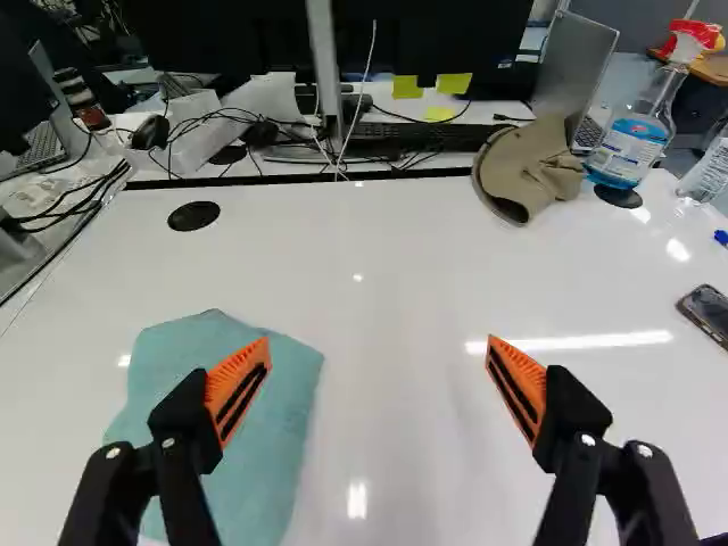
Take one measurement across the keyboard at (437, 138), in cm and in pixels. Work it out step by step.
Actual size ≈ 30.9 cm
Edges: (351, 137), (486, 139)
Size in pixels = √((486 − 351)² + (139 − 137)²) = 135 px
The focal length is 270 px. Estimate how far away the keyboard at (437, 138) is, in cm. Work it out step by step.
Depth = focal length × actual size / size in pixels = 270 × 30.9 / 135 = 61.8 cm
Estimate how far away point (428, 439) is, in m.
0.270
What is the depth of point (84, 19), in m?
3.429
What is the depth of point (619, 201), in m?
0.523
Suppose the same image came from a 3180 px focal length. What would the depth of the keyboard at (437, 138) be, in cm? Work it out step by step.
Depth = focal length × actual size / size in pixels = 3180 × 30.9 / 135 = 727.9 cm
